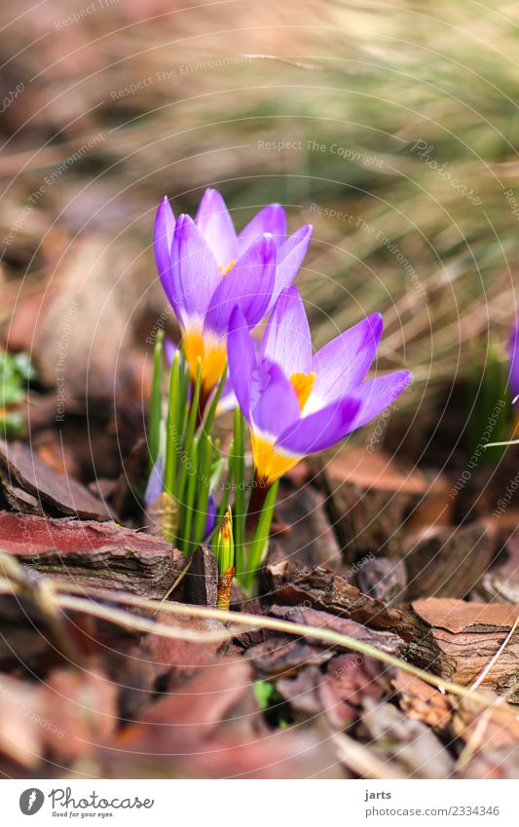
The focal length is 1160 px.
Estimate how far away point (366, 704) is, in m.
0.248
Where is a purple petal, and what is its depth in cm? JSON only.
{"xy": [240, 359], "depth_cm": 24.2}
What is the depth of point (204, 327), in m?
0.265
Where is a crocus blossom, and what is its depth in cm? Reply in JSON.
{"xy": [222, 273], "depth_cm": 27.5}
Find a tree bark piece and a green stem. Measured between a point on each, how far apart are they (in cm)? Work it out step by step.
Tree bark piece: at (334, 596), depth ≈ 26.4 cm
Green stem: at (239, 485), depth ≈ 27.8 cm
Gap in the image plane ≈ 3.3 cm
Depth gap = 27.8 - 26.4 = 1.4 cm
Total distance = sqrt(gap in the image plane^2 + depth gap^2) = sqrt(3.3^2 + 1.4^2) = 3.6 cm
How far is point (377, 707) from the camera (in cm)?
24.9
